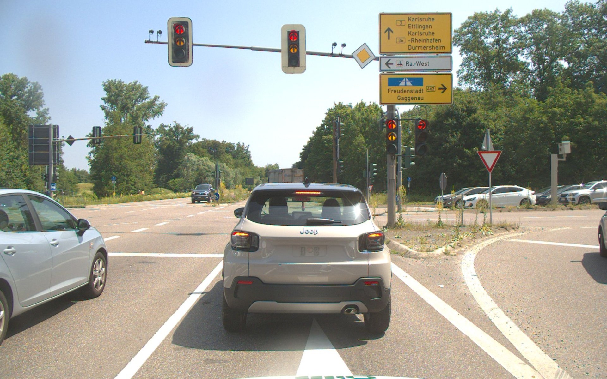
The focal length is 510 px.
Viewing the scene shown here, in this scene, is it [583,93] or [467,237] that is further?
[583,93]

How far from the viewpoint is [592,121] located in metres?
47.1

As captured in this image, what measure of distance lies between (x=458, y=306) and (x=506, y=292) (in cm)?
128

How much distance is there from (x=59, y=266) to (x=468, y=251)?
9084 mm

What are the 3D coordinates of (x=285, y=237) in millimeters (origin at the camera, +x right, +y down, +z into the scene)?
(-222, 470, 4873)

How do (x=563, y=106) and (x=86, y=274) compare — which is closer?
(x=86, y=274)

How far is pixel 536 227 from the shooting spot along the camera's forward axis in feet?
59.5

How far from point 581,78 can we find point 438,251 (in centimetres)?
6149

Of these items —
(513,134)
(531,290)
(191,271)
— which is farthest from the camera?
(513,134)

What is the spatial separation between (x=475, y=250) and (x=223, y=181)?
3699 centimetres

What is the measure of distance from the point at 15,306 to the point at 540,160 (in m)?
52.2

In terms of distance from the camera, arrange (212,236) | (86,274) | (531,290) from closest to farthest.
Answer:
(86,274) < (531,290) < (212,236)

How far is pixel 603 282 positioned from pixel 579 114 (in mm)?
47442

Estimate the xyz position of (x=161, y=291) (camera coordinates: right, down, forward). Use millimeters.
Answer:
(-2122, 1450, 7369)

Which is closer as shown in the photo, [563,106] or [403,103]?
[403,103]

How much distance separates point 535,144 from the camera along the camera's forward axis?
54.3m

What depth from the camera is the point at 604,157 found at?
4816cm

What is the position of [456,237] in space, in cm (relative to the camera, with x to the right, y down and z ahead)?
(397, 130, 1365)

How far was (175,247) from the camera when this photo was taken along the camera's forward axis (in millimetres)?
12537

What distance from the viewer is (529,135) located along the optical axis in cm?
5047

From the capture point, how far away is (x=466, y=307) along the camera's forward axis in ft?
21.7

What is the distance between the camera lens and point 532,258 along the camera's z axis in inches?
437

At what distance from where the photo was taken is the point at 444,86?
54.9 feet
